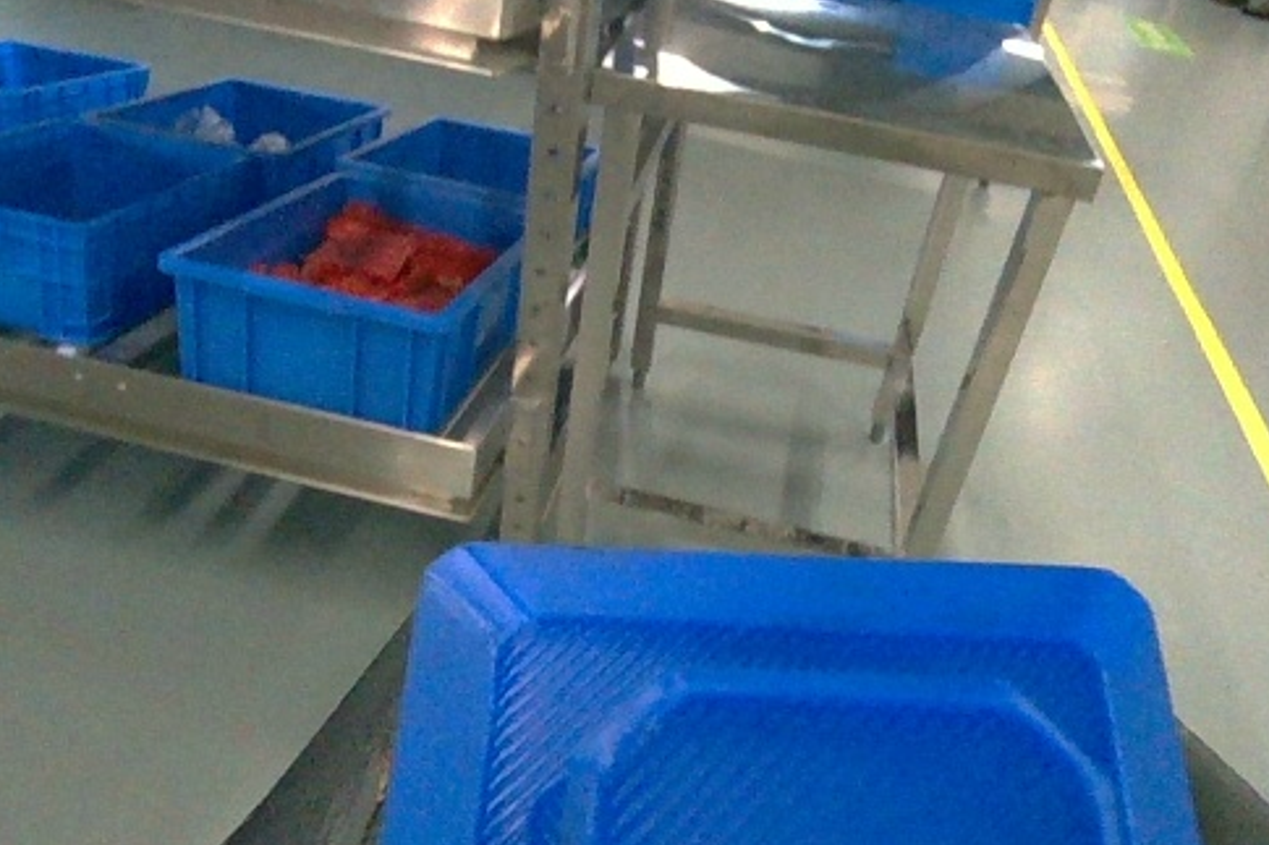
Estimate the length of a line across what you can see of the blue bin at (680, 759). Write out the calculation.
Real size: about 5.0 cm
Edges: (393, 759), (1183, 759)
Apparent size = 1183 - 393 = 790 px
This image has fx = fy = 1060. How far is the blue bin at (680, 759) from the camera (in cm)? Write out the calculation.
Distance = focal length * real size / apparent size = 1060 * 5.0 / 790 = 6.7 cm
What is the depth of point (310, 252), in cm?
153.3
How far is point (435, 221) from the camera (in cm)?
161.8
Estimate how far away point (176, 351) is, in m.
1.379
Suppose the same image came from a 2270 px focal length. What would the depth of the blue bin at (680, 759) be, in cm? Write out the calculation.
Distance = focal length * real size / apparent size = 2270 * 5.0 / 790 = 14.4 cm
